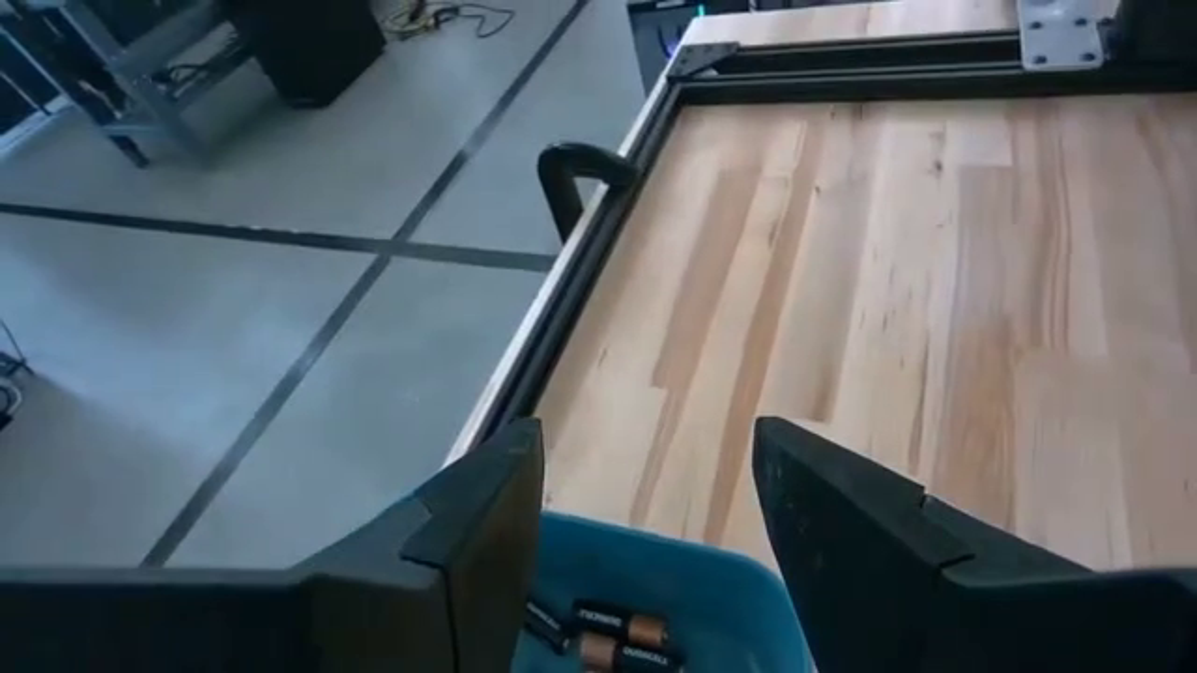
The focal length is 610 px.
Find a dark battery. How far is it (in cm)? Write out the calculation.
Location: (601, 617)
Edges: (574, 612), (667, 635)
Apparent size = √((667 − 574)² + (635 − 612)²) = 96 px
True size ≈ 4.6 cm
Depth = focal length × true size / apparent size = 610 × 4.6 / 96 = 29.2 cm
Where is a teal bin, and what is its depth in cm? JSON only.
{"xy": [692, 582], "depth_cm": 25.9}
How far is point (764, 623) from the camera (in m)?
0.249
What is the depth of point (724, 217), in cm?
47.8
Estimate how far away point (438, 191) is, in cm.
224.3
